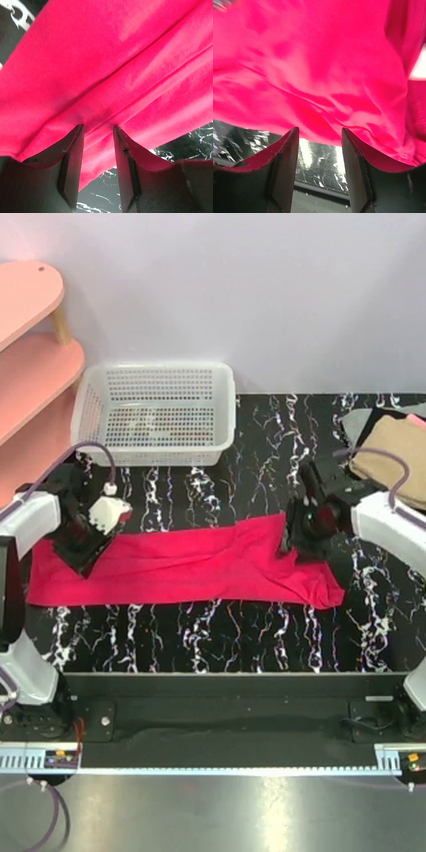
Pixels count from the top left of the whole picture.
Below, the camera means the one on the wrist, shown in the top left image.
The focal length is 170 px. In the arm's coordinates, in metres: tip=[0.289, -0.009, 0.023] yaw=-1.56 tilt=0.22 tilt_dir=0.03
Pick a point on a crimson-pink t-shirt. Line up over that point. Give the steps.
Crimson-pink t-shirt: at (136, 66)
Where the gripper would land: (98, 128)
Offset right in the image ≈ 0.026 m
Offset up in the image ≈ 0.057 m
Image right, in the arm's axes = (cos(yaw), sin(yaw)) = (cos(-1.56), sin(-1.56)) = (0.011, -1.000)
Image up, in the arm's axes = (-sin(yaw), cos(yaw)) = (1.000, 0.011)
Move = offset right * image right + offset up * image up = 0.026 * (0.011, -1.000) + 0.057 * (1.000, 0.011) = (0.057, -0.025) m
New position = tip + move = (0.289, -0.009) + (0.057, -0.025) = (0.346, -0.034) m
Length of the move = sqrt(0.057^2 + (-0.025)^2) = 0.062 m
Lined up already (within 0.02 m)? 0.062 >= 0.02, so no
